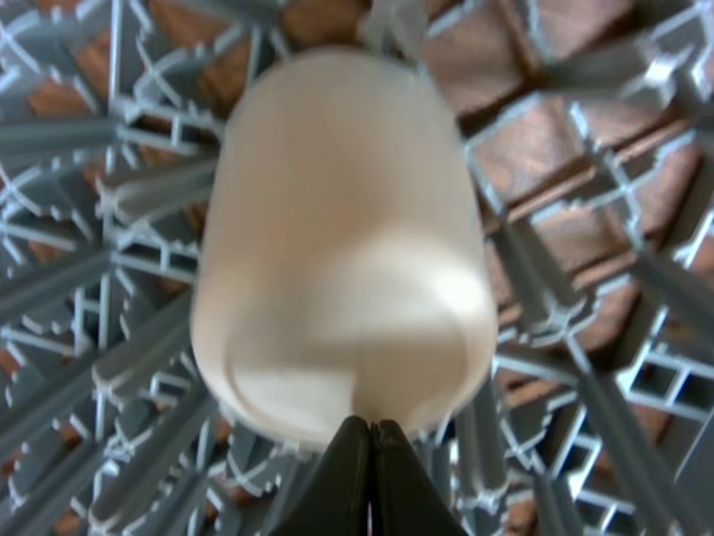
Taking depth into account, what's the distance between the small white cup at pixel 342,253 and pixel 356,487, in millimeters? 44 mm
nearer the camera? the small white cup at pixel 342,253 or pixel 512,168 the small white cup at pixel 342,253
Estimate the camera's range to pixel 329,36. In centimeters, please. 17.4 cm
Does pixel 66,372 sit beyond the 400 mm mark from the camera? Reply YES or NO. NO
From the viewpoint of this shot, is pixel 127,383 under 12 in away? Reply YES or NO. YES
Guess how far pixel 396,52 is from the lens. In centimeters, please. 16.9 cm
